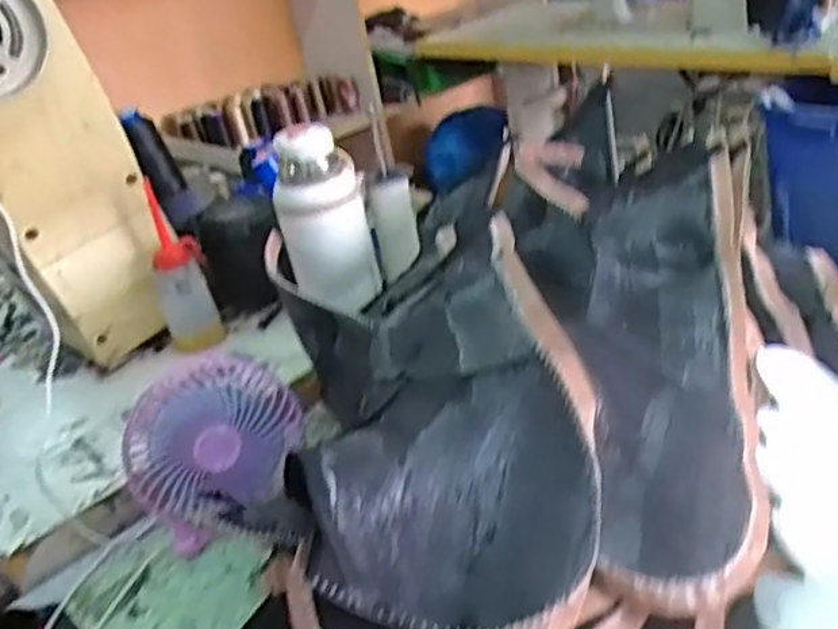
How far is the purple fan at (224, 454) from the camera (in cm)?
64.9
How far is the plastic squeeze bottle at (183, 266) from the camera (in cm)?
85.2
